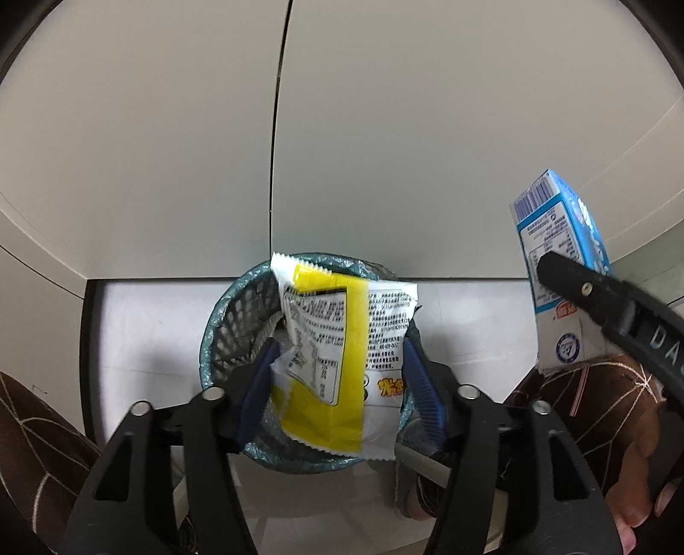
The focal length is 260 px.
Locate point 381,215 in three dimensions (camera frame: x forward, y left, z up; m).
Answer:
(0.302, -0.049, 0.077)

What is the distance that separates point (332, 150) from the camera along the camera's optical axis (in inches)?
7.84

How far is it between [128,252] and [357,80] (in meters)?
0.386

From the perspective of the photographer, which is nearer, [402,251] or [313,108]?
[313,108]

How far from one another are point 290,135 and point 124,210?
215mm

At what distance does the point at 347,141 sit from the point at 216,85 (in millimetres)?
112

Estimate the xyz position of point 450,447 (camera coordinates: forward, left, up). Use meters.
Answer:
(0.060, -0.032, -0.048)

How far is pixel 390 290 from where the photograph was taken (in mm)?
107

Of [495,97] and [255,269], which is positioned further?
[255,269]

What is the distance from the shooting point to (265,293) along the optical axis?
0.349 metres

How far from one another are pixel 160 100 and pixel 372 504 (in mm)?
778

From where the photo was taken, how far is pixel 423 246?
39.1cm

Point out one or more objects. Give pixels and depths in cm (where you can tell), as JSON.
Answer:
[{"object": "mesh trash basket", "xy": [234, 325]}, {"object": "pale floor", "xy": [140, 337], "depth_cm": 45.2}, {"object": "wall", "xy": [428, 127], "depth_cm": 17.5}]

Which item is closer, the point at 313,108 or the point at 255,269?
the point at 313,108

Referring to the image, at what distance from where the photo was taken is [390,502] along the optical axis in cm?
46.8

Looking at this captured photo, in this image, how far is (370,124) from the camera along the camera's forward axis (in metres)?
0.173

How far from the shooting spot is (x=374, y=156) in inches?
8.20

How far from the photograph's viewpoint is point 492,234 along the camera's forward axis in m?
0.359
